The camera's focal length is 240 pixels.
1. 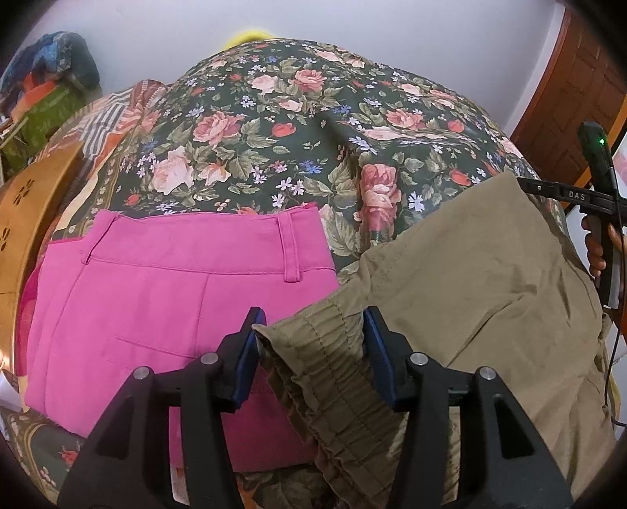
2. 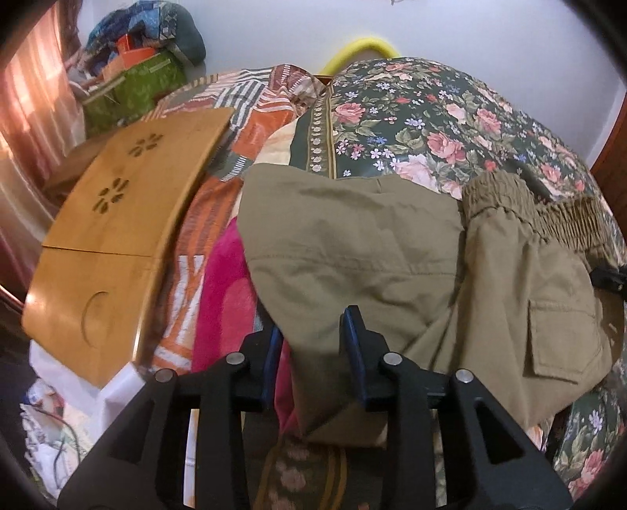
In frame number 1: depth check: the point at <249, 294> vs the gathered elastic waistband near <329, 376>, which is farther point at <249, 294>
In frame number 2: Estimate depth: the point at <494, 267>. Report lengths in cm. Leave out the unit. 11
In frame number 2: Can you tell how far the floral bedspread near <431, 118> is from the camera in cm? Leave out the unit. 29
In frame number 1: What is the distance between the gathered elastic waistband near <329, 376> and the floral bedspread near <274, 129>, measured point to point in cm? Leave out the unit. 25
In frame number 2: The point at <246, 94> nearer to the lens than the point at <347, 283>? No
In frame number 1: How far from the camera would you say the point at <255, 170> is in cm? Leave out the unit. 22
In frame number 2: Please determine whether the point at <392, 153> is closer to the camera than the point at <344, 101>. Yes
